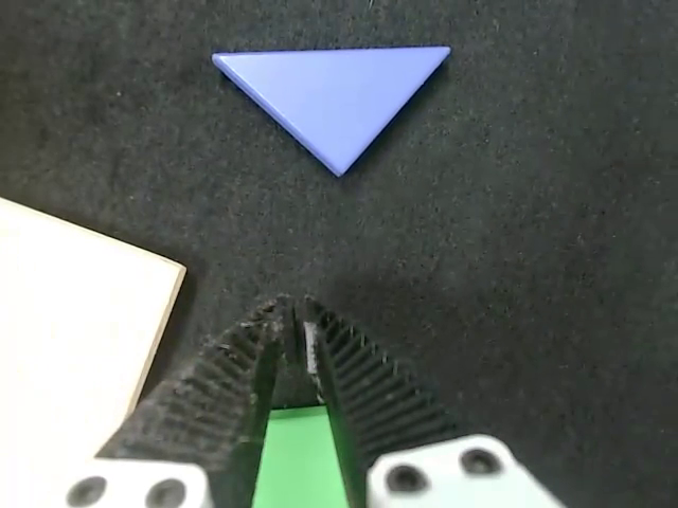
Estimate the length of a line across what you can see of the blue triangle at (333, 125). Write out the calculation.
True size ~ 3.4 cm
Edges: (331, 50), (335, 175)
Size in pixels = sqrt((335 - 331)**2 + (175 - 50)**2) = 125 px
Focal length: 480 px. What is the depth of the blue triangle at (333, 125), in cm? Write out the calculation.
Distance = focal length * true size / size in pixels = 480 * 3.4 / 125 = 13.1 cm
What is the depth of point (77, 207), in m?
0.14
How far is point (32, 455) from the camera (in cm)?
13.6
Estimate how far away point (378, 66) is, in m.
0.14
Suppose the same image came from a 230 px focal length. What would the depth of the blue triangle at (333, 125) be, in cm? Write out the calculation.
Distance = focal length * true size / size in pixels = 230 * 3.4 / 125 = 6.3 cm
